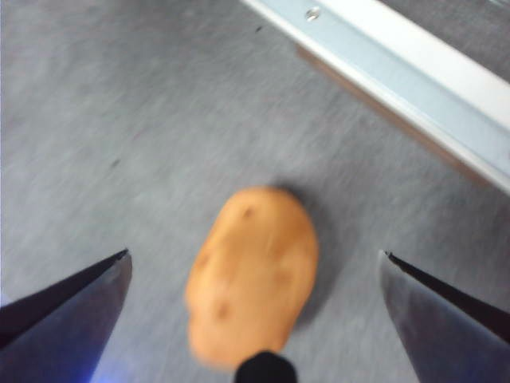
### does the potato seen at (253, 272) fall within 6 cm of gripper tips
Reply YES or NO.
YES.

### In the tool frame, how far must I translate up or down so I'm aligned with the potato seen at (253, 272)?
Down 2.4 cm.

